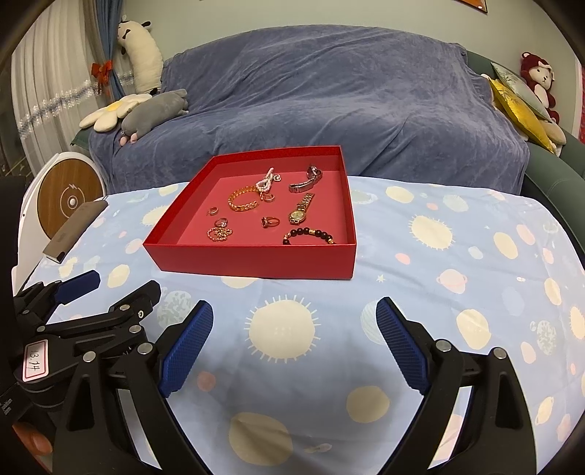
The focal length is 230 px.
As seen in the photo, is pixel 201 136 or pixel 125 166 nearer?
pixel 201 136

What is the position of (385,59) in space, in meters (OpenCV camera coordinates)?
(0.493, -0.952, 0.845)

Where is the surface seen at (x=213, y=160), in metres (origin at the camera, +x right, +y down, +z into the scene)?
(-0.151, -0.147, 0.395)

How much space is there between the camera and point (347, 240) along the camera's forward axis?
0.840ft

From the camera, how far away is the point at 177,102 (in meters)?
1.01

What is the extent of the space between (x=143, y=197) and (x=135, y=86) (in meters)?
1.68

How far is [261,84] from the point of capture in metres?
0.96

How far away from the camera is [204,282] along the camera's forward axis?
240 millimetres

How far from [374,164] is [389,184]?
42.7 cm

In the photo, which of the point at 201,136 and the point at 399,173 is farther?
the point at 201,136

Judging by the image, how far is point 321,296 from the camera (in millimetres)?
215

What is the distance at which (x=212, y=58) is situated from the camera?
40.85 inches

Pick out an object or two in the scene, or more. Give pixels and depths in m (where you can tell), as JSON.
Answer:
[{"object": "gold chain bracelet", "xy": [243, 200]}, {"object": "gold watch", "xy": [300, 212], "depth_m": 0.302}, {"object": "fine gold chain", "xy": [219, 234]}, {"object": "red open box", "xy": [252, 261], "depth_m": 0.220}, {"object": "dark bead bracelet", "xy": [308, 231]}, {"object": "silver watch", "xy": [306, 179], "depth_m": 0.378}]

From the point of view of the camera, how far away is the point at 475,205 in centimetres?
29.0

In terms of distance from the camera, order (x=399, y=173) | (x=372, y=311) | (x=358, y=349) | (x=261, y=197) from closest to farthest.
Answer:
1. (x=358, y=349)
2. (x=372, y=311)
3. (x=261, y=197)
4. (x=399, y=173)

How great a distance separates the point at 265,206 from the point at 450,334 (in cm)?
29.4

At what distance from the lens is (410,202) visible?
31.3 centimetres

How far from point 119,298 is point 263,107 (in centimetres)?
92.6
